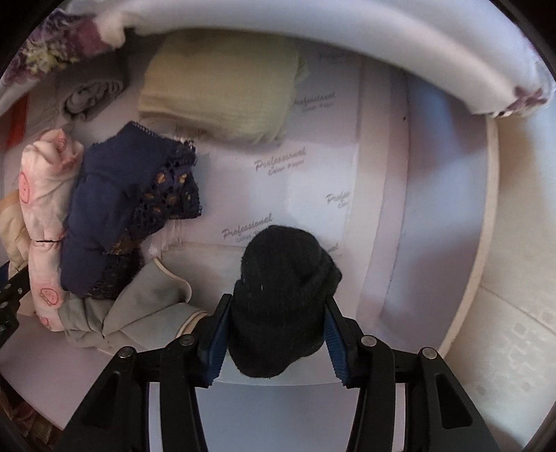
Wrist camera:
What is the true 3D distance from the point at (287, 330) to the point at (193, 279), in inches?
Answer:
About 3.6 in
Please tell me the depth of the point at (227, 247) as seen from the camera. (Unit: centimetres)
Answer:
About 14.8 cm
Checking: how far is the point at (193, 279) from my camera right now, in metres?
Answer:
About 0.150 m
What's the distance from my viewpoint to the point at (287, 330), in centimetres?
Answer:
About 9.1 cm
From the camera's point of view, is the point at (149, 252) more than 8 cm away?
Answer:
Yes
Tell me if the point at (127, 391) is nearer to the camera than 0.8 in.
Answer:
No
